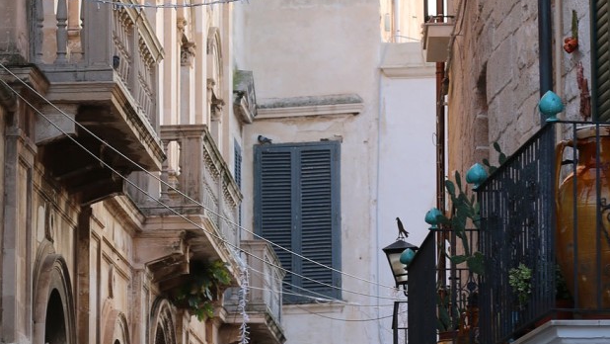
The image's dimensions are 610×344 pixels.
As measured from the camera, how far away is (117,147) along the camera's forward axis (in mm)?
15990

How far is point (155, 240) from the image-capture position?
20110 mm

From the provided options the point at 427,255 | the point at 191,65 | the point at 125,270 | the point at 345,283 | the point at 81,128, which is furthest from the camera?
the point at 345,283

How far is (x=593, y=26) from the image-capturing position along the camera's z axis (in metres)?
9.59

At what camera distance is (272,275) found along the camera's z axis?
87.4ft

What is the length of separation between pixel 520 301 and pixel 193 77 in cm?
1598

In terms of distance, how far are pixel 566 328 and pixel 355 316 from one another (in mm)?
21795

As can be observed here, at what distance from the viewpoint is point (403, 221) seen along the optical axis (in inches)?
1159

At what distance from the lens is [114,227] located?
18.7m

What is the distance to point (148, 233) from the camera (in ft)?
66.0

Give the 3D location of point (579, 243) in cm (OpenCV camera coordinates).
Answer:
(127, 33, 820)

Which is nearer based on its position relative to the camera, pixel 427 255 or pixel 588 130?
pixel 588 130

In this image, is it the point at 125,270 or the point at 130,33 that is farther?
the point at 125,270

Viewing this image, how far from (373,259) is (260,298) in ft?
13.9

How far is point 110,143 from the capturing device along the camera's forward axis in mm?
15824

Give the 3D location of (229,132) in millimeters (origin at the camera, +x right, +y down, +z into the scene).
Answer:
(-1182, -611, 27669)

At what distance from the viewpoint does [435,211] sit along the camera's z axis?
1289cm

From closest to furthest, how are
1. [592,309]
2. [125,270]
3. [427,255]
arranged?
[592,309] → [427,255] → [125,270]

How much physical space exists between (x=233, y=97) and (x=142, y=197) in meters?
8.57

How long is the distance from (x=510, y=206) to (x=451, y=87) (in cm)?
848

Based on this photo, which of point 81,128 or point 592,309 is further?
point 81,128

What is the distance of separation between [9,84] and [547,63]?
16.2 feet

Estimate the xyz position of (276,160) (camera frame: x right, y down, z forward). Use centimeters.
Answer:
(-48, -19, 3024)
